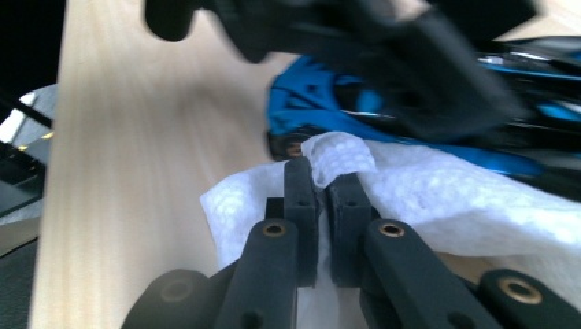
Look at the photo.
the white wipe at (413, 196)/point (165, 154) closer to camera: the white wipe at (413, 196)
depth reading for point (191, 254): 11.8 cm
point (388, 89) depth (from camera): 7.4 cm
viewer distance to point (398, 195): 8.0 cm
